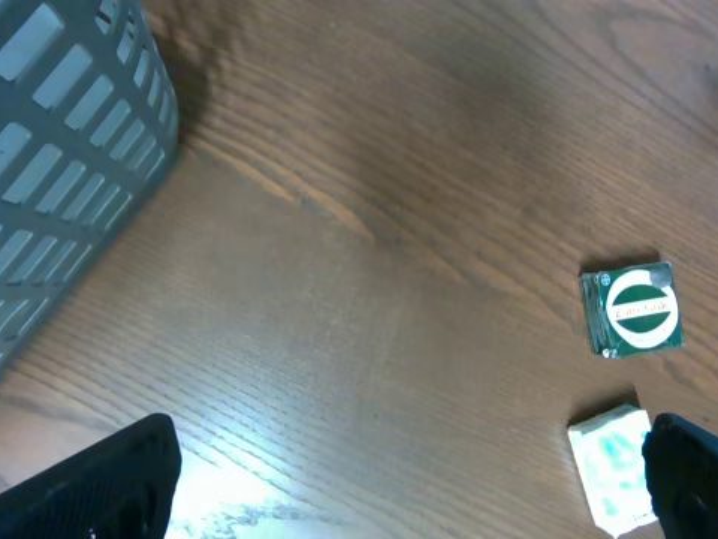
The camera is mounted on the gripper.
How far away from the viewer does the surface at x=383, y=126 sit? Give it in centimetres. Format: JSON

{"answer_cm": 36.1}

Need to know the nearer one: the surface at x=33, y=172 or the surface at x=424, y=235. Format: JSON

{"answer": "surface at x=33, y=172"}

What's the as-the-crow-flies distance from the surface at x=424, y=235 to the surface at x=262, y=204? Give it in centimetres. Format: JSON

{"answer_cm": 11.7}

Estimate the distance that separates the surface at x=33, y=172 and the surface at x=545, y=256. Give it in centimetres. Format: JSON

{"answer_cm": 31.0}

